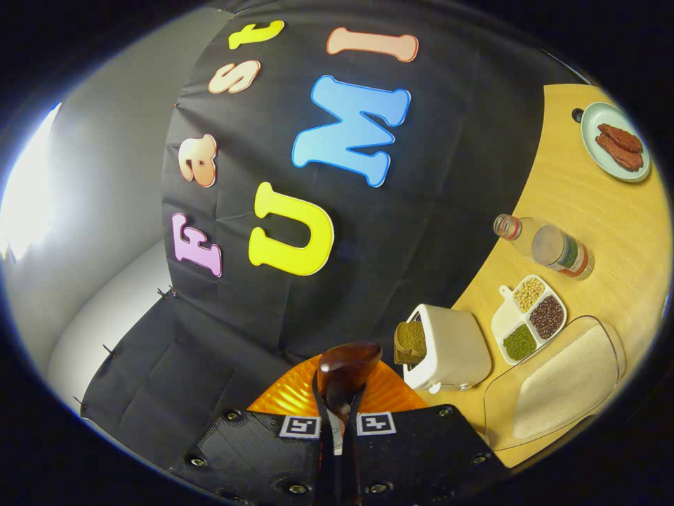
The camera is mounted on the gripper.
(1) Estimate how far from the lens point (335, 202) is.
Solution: 69.0 cm
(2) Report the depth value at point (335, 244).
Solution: 75.2 cm
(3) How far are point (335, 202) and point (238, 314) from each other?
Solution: 69.6 cm
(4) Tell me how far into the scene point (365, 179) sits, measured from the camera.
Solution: 63.3 cm
